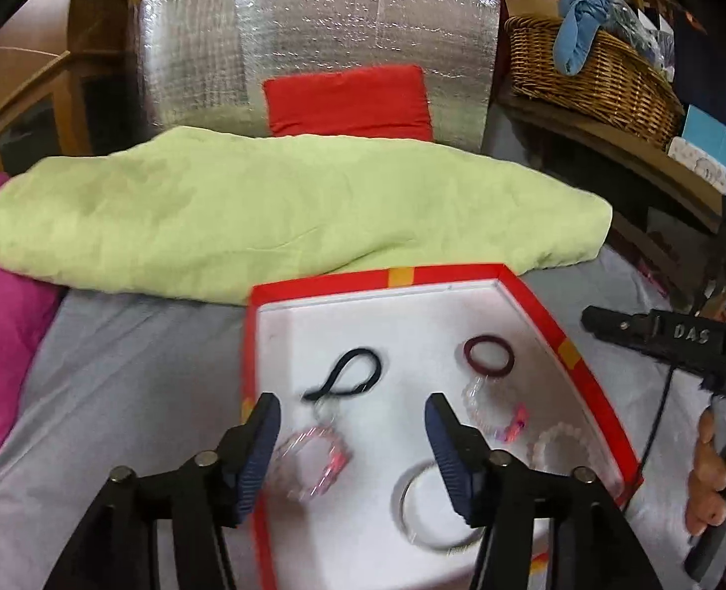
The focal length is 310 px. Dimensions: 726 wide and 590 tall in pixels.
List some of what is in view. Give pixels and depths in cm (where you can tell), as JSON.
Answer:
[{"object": "light green folded blanket", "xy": [275, 212], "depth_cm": 27.0}, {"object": "pink bow", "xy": [497, 412], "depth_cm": 20.1}, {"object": "black hair tie", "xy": [347, 375]}, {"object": "clear pink bead bracelet", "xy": [312, 462]}, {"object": "red-rimmed box", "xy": [570, 352], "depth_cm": 22.4}, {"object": "plain clear bangle", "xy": [428, 509]}]

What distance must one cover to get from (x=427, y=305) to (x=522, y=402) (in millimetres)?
126

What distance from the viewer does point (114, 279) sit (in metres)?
0.214

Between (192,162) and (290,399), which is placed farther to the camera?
(192,162)

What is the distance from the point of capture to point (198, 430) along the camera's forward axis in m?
0.184

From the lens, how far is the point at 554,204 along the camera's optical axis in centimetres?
35.2

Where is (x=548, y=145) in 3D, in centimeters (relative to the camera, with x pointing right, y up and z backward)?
(63.0, 51.8, -80.9)

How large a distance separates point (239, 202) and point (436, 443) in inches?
10.28

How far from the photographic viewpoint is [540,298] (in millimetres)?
322

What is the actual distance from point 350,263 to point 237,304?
0.119 metres

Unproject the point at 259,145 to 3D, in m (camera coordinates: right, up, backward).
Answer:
(-0.172, 0.259, -0.457)

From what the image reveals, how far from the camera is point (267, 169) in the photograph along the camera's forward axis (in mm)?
308

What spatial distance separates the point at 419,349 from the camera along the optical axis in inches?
9.77

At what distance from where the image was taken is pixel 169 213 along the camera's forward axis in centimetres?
23.8

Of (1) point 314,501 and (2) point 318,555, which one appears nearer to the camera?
(2) point 318,555

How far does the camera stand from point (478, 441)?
83 millimetres

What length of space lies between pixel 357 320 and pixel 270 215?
4.96 inches

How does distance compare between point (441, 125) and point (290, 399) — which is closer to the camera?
point (290, 399)
